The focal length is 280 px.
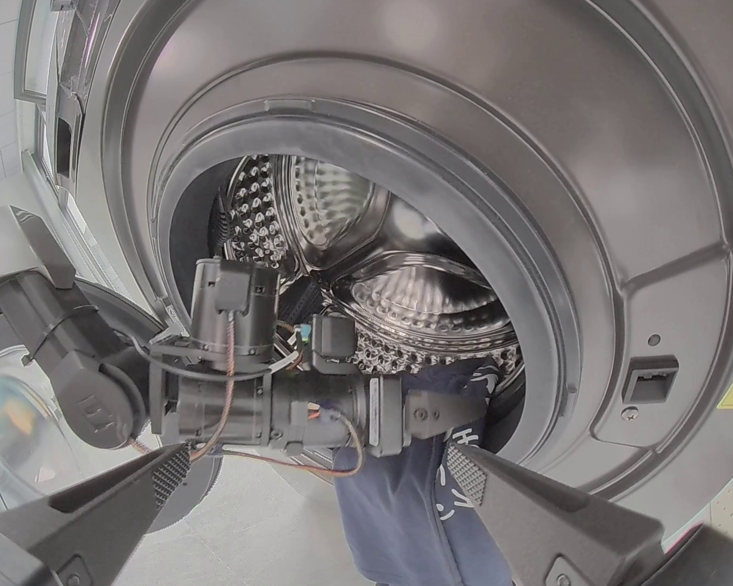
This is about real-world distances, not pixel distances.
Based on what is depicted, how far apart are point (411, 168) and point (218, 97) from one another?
0.10 metres

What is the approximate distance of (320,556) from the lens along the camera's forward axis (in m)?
0.41

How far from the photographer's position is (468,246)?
0.09m

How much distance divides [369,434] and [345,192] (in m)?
0.36

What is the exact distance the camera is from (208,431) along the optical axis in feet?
0.42

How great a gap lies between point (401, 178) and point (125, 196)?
232 millimetres

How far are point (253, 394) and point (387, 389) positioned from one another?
81 millimetres

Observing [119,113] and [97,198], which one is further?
[97,198]

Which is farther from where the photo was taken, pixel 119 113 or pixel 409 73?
pixel 119 113

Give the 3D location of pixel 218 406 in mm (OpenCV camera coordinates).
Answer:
(-81, 64, 133)

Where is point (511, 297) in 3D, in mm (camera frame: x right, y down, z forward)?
(52, 1, 98)

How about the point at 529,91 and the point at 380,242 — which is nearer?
the point at 529,91

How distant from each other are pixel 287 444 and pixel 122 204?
0.24 metres

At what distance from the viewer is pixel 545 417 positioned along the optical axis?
120 mm

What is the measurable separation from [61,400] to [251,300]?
0.14 metres

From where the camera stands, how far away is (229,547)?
0.44 metres

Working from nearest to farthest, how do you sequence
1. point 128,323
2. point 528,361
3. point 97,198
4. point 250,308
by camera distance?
point 528,361 < point 250,308 < point 97,198 < point 128,323

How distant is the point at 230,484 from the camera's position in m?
0.61

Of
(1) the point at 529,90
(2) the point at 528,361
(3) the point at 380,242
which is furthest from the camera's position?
(3) the point at 380,242

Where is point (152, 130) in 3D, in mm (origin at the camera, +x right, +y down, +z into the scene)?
(-127, -104, 126)

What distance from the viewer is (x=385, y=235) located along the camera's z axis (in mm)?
440

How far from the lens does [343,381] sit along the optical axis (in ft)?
0.56

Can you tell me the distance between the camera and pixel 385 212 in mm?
410
